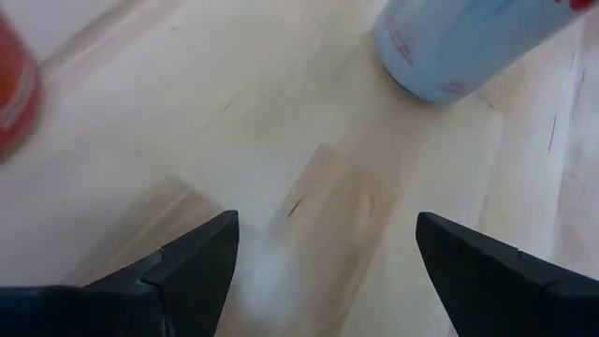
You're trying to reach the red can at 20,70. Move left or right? It's left for the red can at 20,70.
